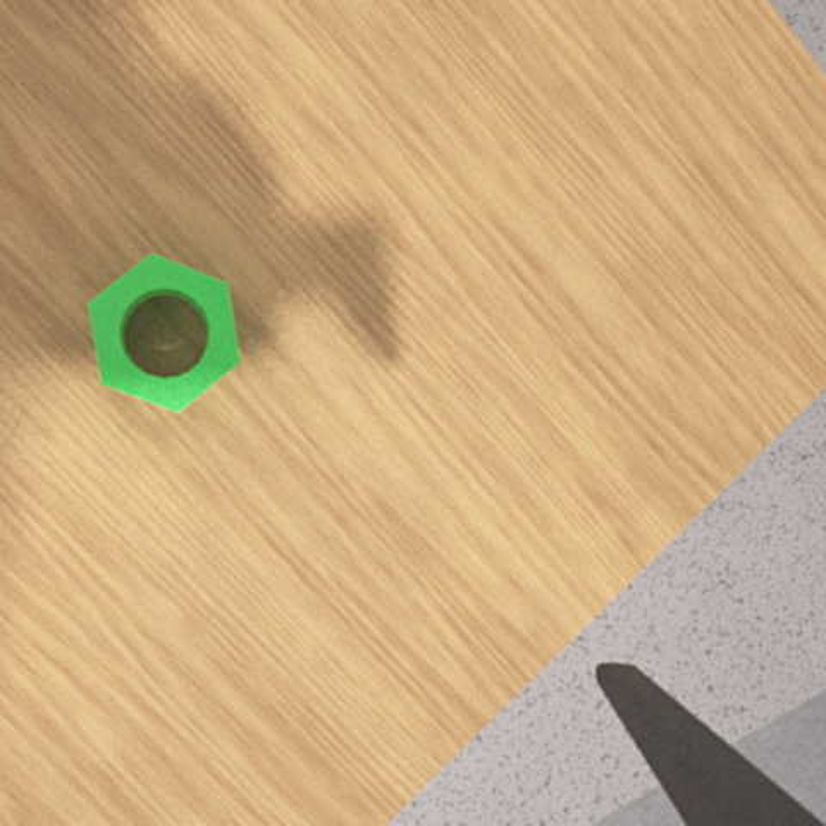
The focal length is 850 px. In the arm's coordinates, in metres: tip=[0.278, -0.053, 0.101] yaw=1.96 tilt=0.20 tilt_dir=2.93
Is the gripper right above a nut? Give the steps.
Nut: pixel (164, 283)
Spot straight below the gripper: (221, 526)
Gap right in the picture ≈ -0.017 m
Gap up in the picture ≈ 0.072 m
Picture right, in the arm's axes = (cos(yaw), sin(yaw)) = (cos(1.96), sin(1.96)) = (-0.379, 0.925)
Picture up, in the arm's axes = (-sin(yaw), cos(yaw)) = (-0.925, -0.379)
Move = gap right * picture right + gap up * picture up = -0.017 * (-0.379, 0.925) + 0.072 * (-0.925, -0.379) = (-0.060, -0.043) m
Target = tip + move = (0.278, -0.053) + (-0.060, -0.043) = (0.218, -0.096) m
Distance to move = sqrt((-0.060)^2 + (-0.043)^2) = 0.074 m
Lined up (within 0.02 m)? 0.074 >= 0.02, so no
